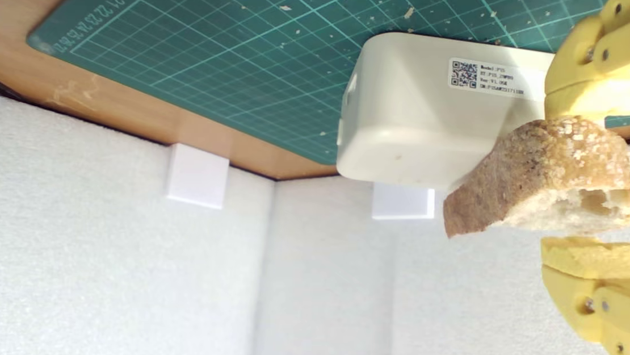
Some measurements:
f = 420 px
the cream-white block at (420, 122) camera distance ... 227 millimeters
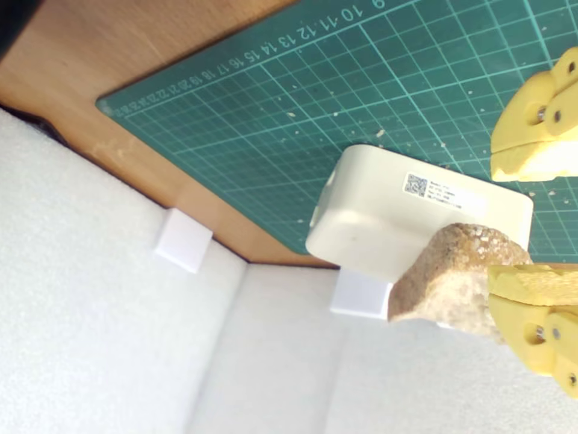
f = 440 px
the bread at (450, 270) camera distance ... 271 millimeters
